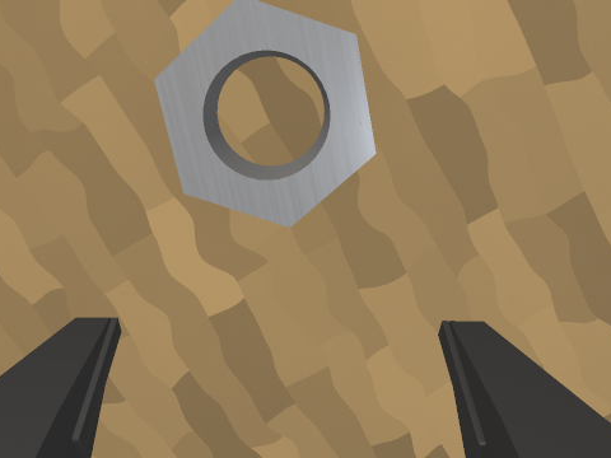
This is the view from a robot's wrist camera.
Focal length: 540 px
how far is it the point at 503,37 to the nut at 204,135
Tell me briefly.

0.069 m

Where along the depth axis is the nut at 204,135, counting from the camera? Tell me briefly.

Somewhere near 0.104 m.

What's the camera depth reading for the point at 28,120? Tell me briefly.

About 0.122 m from the camera.

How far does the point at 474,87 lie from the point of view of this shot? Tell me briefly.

The camera is 0.123 m from the point at 474,87.

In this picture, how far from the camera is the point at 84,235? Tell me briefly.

About 0.129 m from the camera.

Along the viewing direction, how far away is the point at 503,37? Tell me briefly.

The point at 503,37 sits about 0.120 m away.

